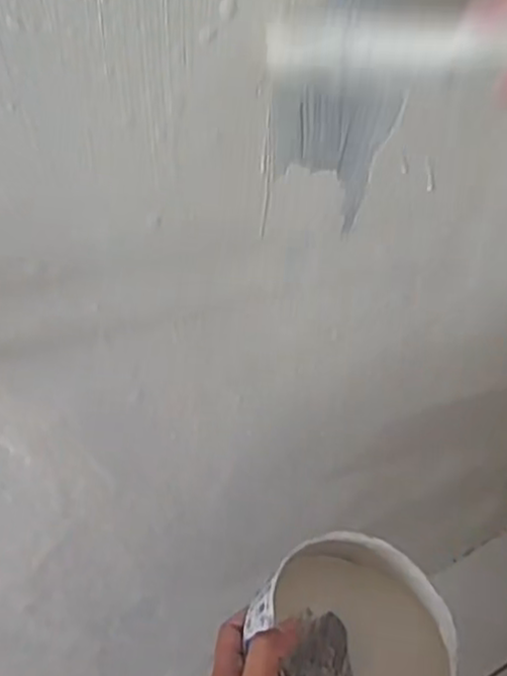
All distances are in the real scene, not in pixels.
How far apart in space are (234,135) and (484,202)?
0.237m

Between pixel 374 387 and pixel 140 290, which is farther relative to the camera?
pixel 374 387

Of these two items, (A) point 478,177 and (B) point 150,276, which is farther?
(A) point 478,177

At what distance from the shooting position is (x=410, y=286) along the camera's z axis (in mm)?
524

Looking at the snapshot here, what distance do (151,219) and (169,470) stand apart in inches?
10.70

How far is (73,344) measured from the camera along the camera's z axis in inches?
14.85

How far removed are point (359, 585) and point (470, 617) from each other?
1.010 meters

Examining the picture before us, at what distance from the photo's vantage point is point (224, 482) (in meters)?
0.622

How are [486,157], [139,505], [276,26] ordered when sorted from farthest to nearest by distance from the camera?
[139,505], [486,157], [276,26]

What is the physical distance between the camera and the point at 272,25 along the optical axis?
28.3 cm

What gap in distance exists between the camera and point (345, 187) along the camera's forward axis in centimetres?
39.6

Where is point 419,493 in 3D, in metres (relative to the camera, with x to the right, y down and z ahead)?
(0.218, 0.197, 0.926)

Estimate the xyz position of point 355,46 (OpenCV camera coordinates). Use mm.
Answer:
(50, -143, 317)

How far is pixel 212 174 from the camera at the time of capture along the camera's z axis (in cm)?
33.4

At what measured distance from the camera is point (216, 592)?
2.651 feet

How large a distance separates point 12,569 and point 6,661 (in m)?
0.172

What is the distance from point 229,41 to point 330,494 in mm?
580

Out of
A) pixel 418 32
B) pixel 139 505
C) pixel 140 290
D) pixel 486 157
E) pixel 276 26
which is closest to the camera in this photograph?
pixel 276 26

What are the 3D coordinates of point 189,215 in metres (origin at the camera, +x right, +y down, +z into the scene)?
(-0.033, -0.064, 0.346)

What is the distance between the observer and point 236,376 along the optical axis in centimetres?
49.4

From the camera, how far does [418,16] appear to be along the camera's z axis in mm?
320

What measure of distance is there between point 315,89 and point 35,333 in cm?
19.0

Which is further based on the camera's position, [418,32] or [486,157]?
[486,157]
